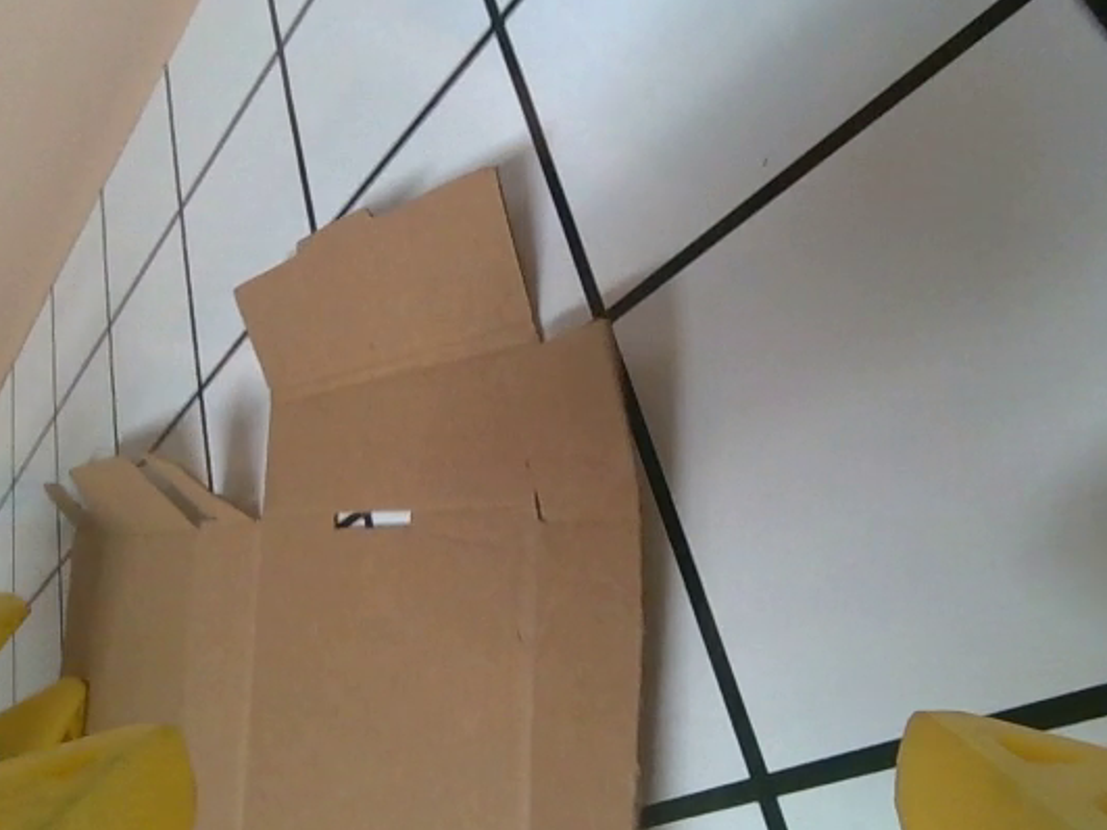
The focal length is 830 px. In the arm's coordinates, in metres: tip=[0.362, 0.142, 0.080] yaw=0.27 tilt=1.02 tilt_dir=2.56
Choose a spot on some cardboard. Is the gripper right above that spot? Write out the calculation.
Cardboard: at (405, 701)
Going straight down, the gripper lands at: (833, 722)
Error right in the image ≈ -0.119 m
Error up in the image ≈ 0.000 m
Image right, in the arm's axes = (cos(yaw), sin(yaw)) = (cos(0.27), sin(0.27)) = (0.964, 0.267)
Image up, in the arm's axes = (-sin(yaw), cos(yaw)) = (-0.267, 0.964)
Move = error right × image right + error up × image up = -0.119 × (0.964, 0.267) + 0.000 × (-0.267, 0.964) = (-0.115, -0.032) m
Target = tip + move = (0.362, 0.142) + (-0.115, -0.032) = (0.247, 0.110) m
Length of the move = √((-0.115)² + (-0.032)²) = 0.119 m
Lined up (within 0.02 m)? 0.119 ≥ 0.02, so no
